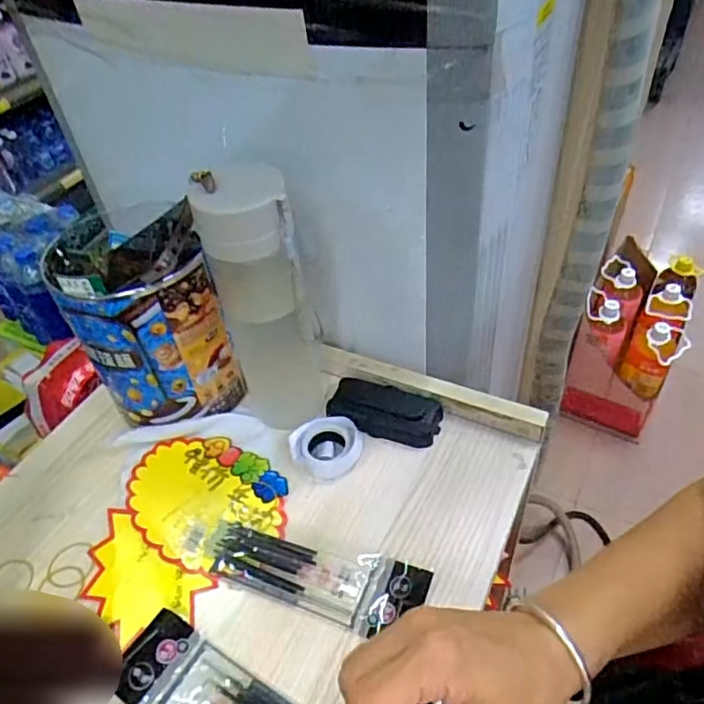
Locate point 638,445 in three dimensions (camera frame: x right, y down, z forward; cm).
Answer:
(61.4, 19.9, 124.6)

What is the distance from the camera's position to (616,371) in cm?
122.0

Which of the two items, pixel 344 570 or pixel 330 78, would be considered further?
pixel 344 570

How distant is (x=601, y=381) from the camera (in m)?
1.241

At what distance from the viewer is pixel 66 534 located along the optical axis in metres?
0.508

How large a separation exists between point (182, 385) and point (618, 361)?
3.244ft

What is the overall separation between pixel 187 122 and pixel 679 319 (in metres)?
1.044

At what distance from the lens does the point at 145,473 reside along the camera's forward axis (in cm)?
53.8

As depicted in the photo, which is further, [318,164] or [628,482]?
[628,482]

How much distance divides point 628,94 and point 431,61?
0.957 ft

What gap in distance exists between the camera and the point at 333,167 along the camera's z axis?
542 mm

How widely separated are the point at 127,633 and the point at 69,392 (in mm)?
412

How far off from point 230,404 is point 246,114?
0.896ft

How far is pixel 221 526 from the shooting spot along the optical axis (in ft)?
1.627

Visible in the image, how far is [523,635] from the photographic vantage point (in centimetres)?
29.9

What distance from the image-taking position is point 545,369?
2.770 ft

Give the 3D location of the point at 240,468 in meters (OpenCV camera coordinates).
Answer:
(-0.103, 0.108, 0.536)

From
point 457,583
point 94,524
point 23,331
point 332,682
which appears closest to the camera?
point 332,682

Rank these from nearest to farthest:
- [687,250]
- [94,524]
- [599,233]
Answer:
1. [94,524]
2. [599,233]
3. [687,250]

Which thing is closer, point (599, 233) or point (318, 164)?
point (318, 164)

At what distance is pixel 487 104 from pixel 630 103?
26.1 centimetres

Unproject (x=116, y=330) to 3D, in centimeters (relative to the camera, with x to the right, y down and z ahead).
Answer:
(-19.1, -1.7, 47.2)

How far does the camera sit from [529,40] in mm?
442
